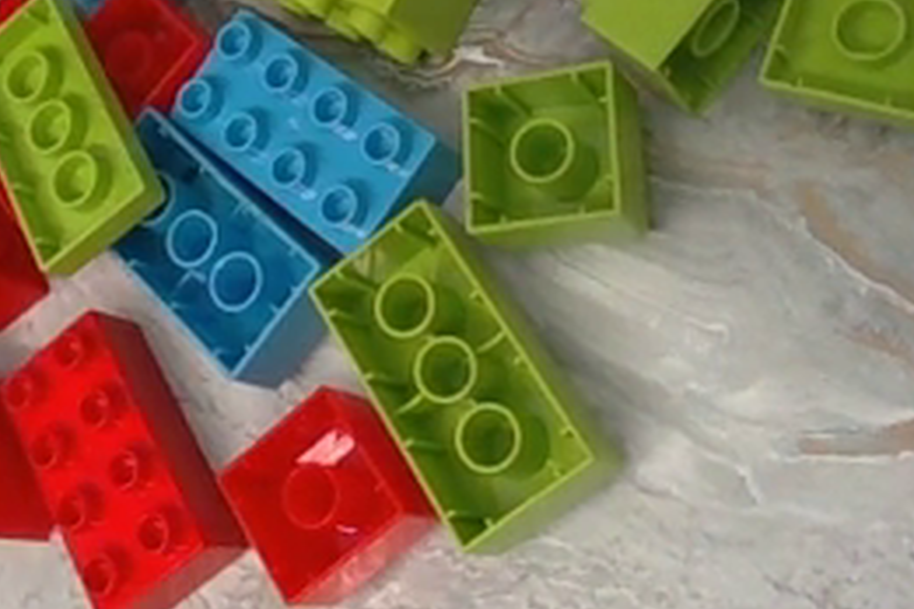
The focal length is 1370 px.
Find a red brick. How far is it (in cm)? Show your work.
Pixel: (334, 498)
Opposite edges: (280, 421), (370, 576)
Apparent size = √((370 − 280)² + (576 − 421)²) = 179 px
Real size ≈ 3.5 cm
Distance = focal length × real size ÷ apparent size = 1370 × 3.5 ÷ 179 = 26.8 cm
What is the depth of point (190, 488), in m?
0.299
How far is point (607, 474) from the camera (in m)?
0.257
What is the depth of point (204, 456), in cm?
31.4
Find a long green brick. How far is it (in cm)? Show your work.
Pixel: (464, 376)
Opposite edges: (366, 246), (547, 521)
Apparent size = √((547 − 366)² + (521 − 246)²) = 329 px
Real size ≈ 6.7 cm
Distance = focal length × real size ÷ apparent size = 1370 × 6.7 ÷ 329 = 27.9 cm
